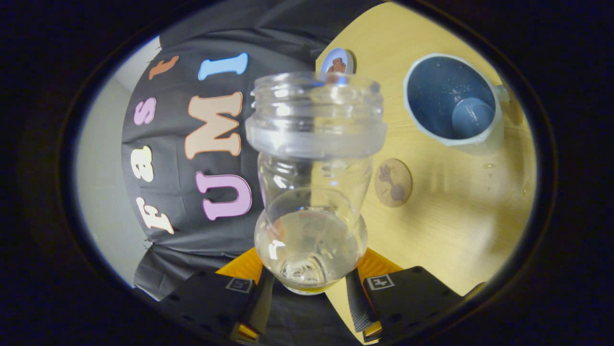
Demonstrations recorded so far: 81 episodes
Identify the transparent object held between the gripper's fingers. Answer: It is a clear bottle with an open, threaded neck.
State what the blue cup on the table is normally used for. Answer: It is normally used for holding drinks.
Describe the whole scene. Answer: A gripper holds a clear plastic bottle with a threaded, open top in front of a light wooden table. A blue cup and a couple of small round items sit on the table. To the left, colorful letters are laid out on black fabric.
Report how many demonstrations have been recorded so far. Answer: 81 episodes
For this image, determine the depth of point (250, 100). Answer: ~24.7 inches
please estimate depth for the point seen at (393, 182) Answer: ~9.4 inches
